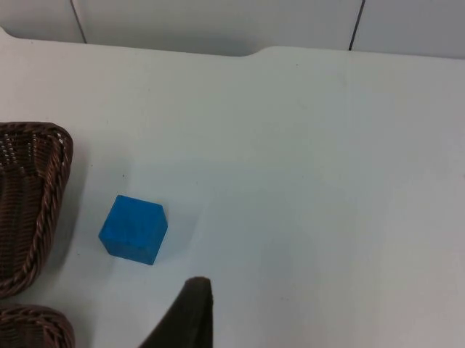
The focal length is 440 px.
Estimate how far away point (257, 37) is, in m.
0.639
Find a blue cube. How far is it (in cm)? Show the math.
Location: (132, 229)
Opposite edges: (105, 221), (164, 237)
Span in the image = √((164 − 105)² + (237 − 221)²) = 61 px
Physical span ≈ 6.6 cm
Distance = focal length × physical span / span in the image = 440 × 6.6 / 61 = 47.6 cm
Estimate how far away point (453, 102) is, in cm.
58.9
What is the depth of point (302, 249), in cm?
47.7
